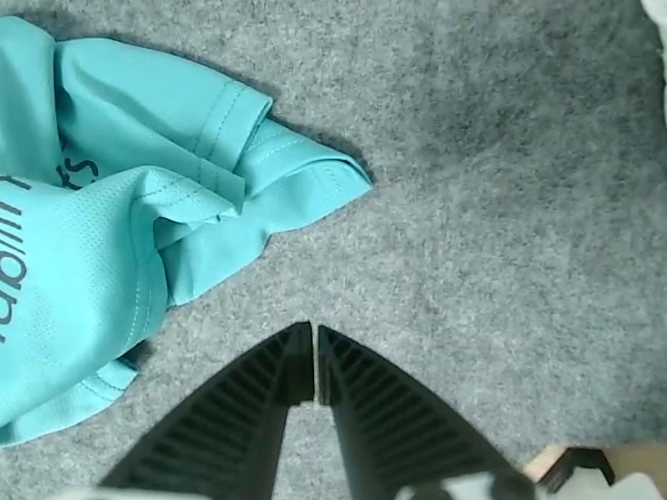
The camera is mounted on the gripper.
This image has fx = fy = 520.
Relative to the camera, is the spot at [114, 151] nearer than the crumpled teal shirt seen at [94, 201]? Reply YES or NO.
NO
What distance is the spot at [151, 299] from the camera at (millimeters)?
188 millimeters or so.
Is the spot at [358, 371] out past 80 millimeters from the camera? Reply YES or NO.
YES
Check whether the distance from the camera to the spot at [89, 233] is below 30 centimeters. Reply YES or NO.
YES
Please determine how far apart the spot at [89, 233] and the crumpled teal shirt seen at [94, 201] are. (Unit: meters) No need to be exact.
Straight line: 0.01 meters.
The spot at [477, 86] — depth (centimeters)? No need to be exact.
About 17 centimeters.
